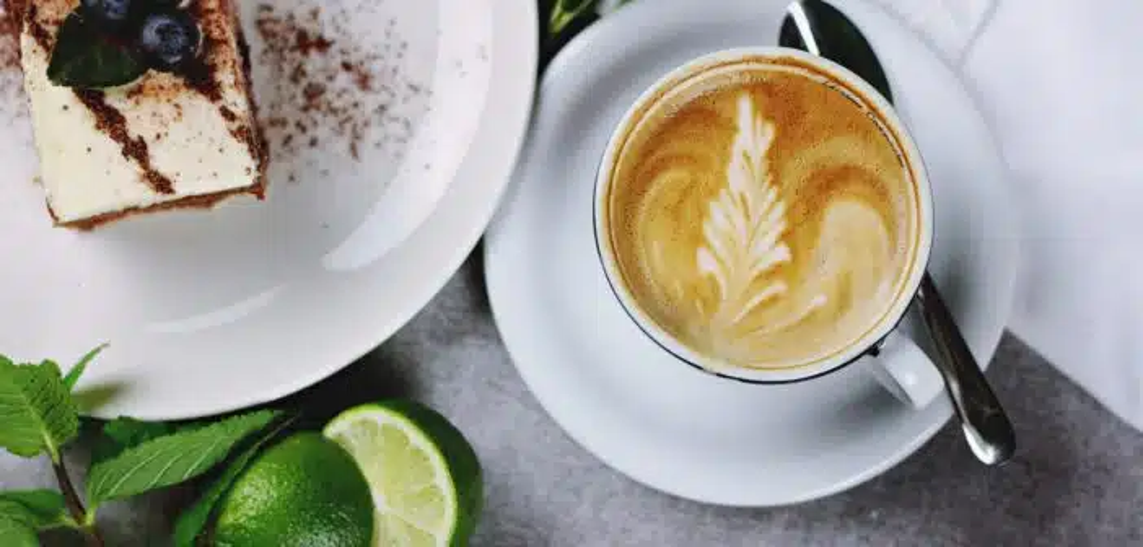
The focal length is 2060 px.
### Does the cappuccino cup @ x=769, y=220 stretch wider than 20 cm? Return a boolean.
False

### How wide must the gripper open to fit around the white coffee cup @ x=880, y=337? In cm, please. Reply in plain English.
Looks like 9.0 cm.

### I'd like to know the width of the spoon handle @ x=966, y=381. In cm, please. Reply in plain English.
About 1.1 cm, judging by the image.

